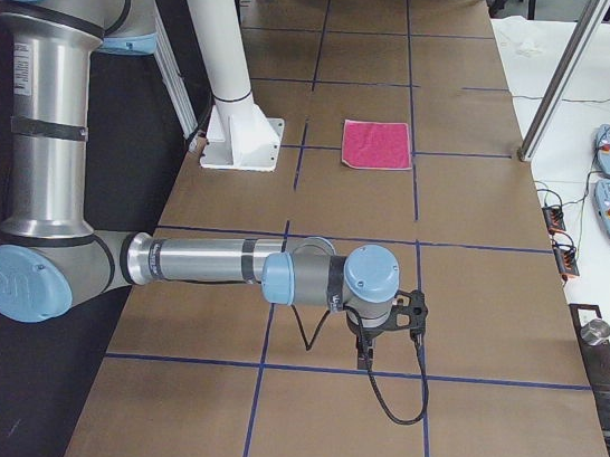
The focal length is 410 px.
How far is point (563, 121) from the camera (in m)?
1.725
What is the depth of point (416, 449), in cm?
91.2
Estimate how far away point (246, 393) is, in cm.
98.1
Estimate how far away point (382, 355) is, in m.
1.033
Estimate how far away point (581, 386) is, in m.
0.986
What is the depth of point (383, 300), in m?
0.573
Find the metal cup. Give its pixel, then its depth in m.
(597, 332), 1.079 m
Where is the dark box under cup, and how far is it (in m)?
(602, 368), 1.055 m
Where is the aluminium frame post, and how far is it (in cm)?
(597, 6), 101.6 cm
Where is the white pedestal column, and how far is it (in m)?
(238, 135), 1.362 m
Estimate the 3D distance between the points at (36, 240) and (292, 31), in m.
1.722
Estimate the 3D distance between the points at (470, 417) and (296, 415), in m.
0.402
